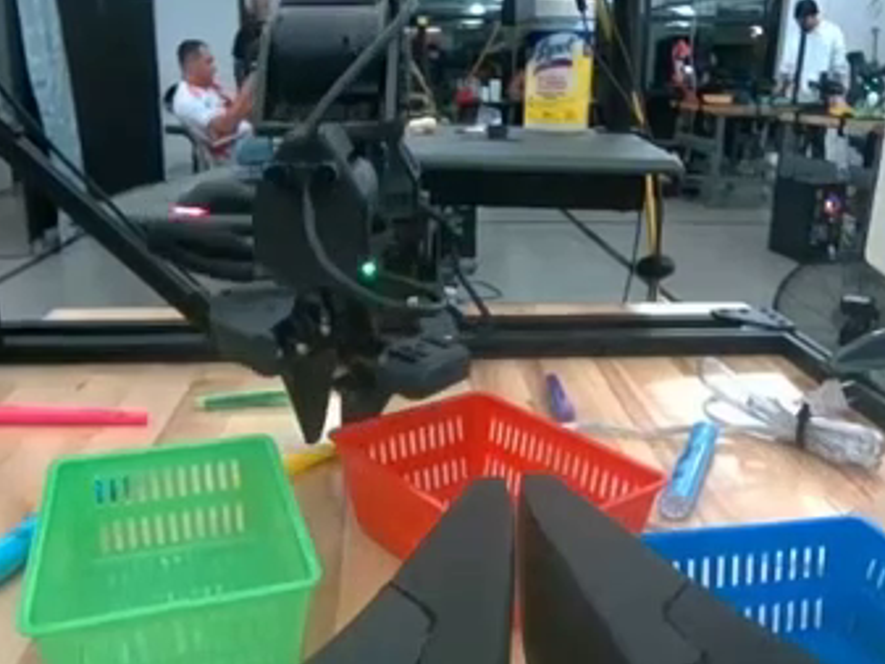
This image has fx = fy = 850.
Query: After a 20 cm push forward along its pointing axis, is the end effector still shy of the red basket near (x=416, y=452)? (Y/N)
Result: Y
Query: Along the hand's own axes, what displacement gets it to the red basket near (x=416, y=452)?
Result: left 21 mm, down 169 mm, forward 357 mm
